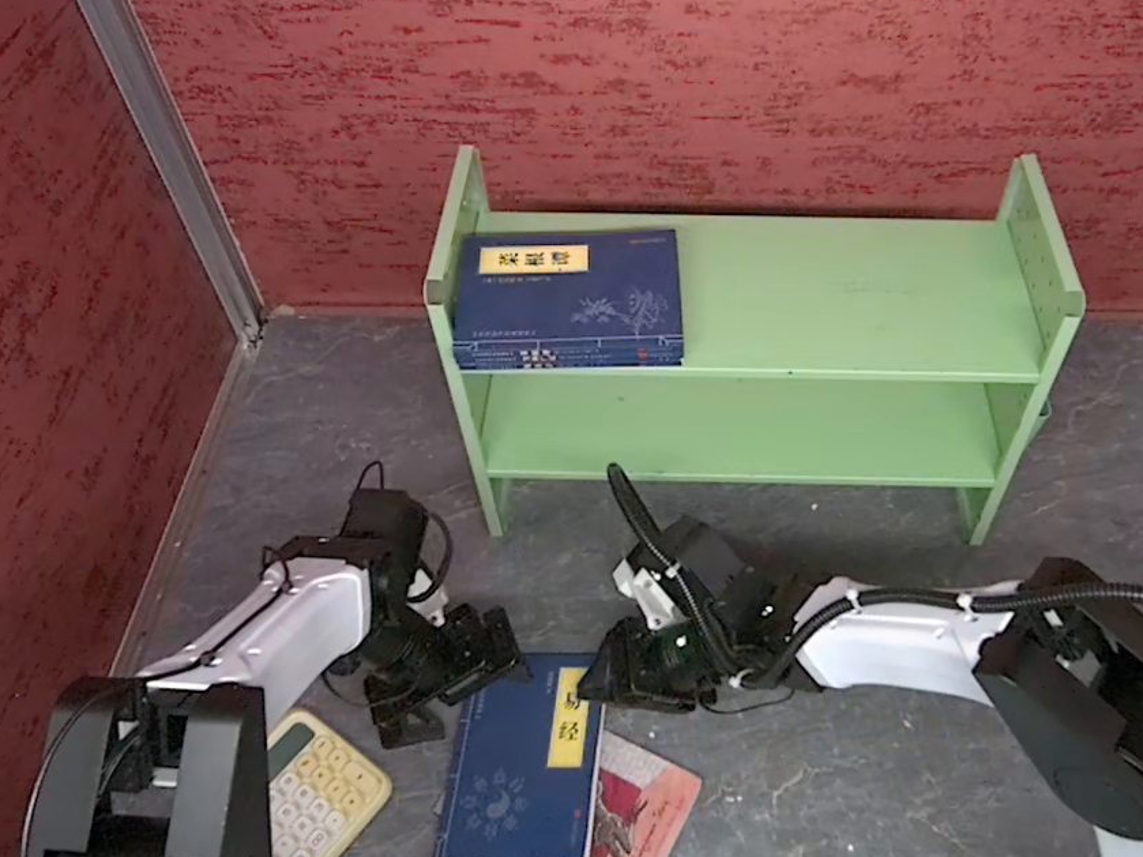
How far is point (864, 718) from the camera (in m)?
0.911
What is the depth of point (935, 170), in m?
1.100
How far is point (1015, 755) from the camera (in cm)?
89.2
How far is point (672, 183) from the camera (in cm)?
111.0
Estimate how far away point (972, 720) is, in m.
0.914
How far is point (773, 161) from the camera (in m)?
1.095
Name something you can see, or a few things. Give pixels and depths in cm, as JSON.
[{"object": "green wooden two-tier shelf", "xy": [812, 352], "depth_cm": 82.0}]
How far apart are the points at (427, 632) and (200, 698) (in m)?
0.317
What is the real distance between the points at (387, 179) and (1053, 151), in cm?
73.8
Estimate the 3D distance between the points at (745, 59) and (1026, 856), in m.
0.777
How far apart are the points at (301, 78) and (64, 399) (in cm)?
39.0
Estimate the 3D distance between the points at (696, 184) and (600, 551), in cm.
42.3
